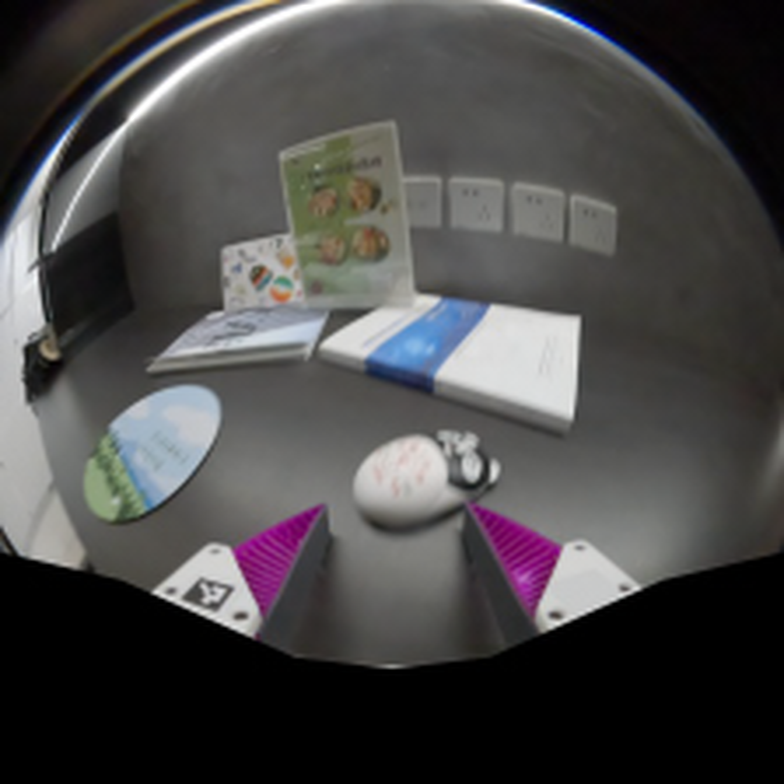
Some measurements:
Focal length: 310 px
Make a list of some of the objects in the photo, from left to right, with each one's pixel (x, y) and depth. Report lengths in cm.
small patterned card: [267, 271]; 56.1 cm
white book: [271, 334]; 44.5 cm
white computer mouse: [407, 481]; 19.3 cm
white wall socket: [421, 190]; 43.0 cm
white wall socket: [474, 201]; 41.7 cm
white book: [498, 358]; 33.2 cm
white wall socket: [540, 211]; 39.0 cm
white wall socket: [593, 222]; 36.3 cm

